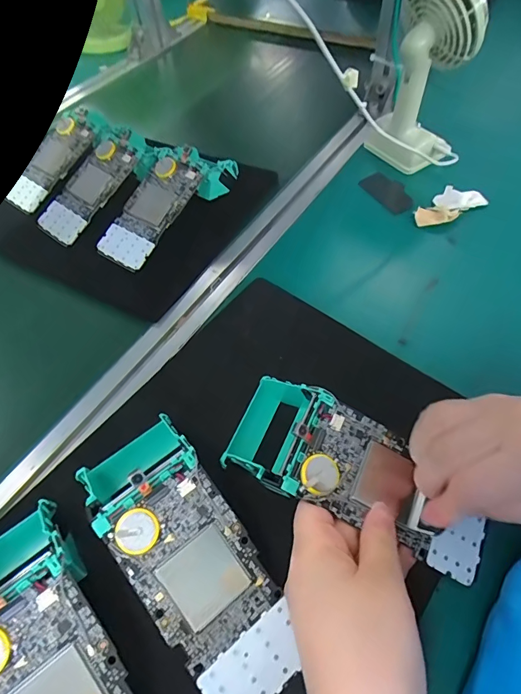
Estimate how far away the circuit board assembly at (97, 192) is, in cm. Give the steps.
Edges: (134, 133), (51, 237)
Real span: about 15.5 cm
Apparent span = sqrt((134 - 51)^2 + (237 - 133)^2) = 133 px
Focal length: about 400 px
Depth = focal length * real span / apparent span = 400 * 15.5 / 133 = 46.6 cm
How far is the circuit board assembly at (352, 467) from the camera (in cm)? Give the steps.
Edges: (244, 413), (485, 532)
Real span: about 17.8 cm
Apparent span = sqrt((485 - 244)^2 + (532 - 413)^2) = 269 px
Depth = focal length * real span / apparent span = 400 * 17.8 / 269 = 26.5 cm
